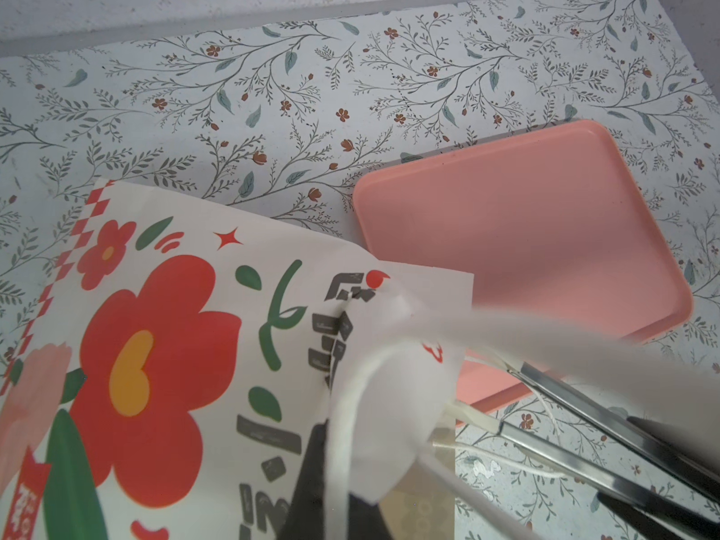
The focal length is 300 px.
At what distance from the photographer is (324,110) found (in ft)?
1.218

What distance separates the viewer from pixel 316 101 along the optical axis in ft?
1.218

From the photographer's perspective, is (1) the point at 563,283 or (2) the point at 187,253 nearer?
(2) the point at 187,253

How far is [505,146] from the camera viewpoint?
0.411 m

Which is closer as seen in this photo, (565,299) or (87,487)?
(87,487)

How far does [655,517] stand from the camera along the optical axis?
0.153 m

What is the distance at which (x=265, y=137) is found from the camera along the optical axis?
1.135ft

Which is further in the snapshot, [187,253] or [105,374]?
[187,253]

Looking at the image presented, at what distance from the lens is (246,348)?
0.138 m

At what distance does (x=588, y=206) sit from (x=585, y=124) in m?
0.110

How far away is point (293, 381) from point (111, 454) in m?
0.085

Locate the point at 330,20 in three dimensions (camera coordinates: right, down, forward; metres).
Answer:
(-0.040, -0.313, 0.403)

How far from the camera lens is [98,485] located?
118mm

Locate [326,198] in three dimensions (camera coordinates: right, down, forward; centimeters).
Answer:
(-4.2, -7.7, 34.7)

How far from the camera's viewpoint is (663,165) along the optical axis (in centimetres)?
47.3

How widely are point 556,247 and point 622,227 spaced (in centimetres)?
10.5

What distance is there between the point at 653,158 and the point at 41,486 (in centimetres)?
69.9
